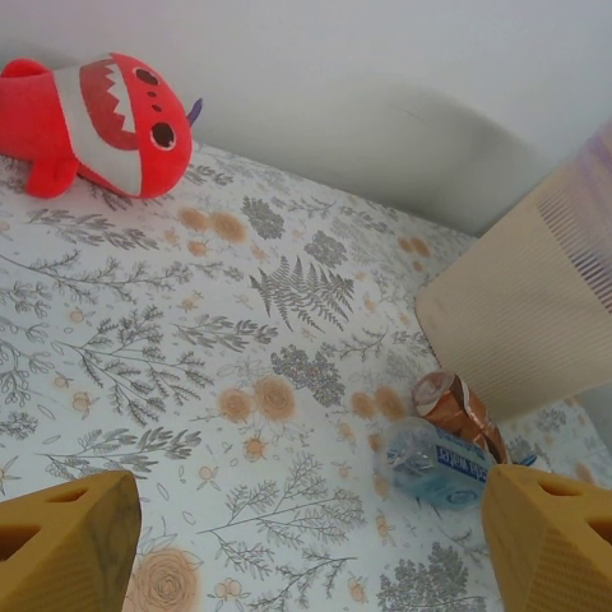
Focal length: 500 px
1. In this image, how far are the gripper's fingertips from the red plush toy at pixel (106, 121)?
382 mm
